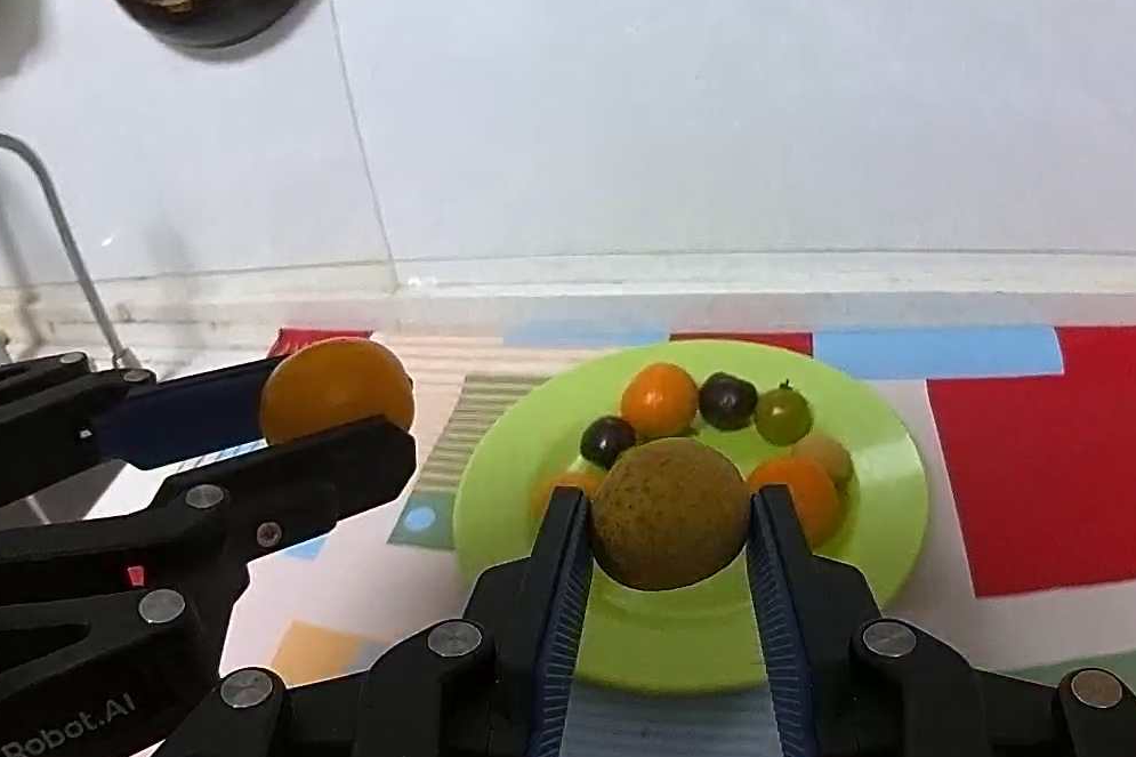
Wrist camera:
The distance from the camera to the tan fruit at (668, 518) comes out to 107 millimetres.
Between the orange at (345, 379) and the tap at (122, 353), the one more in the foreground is the orange.
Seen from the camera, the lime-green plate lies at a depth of 254 millimetres.
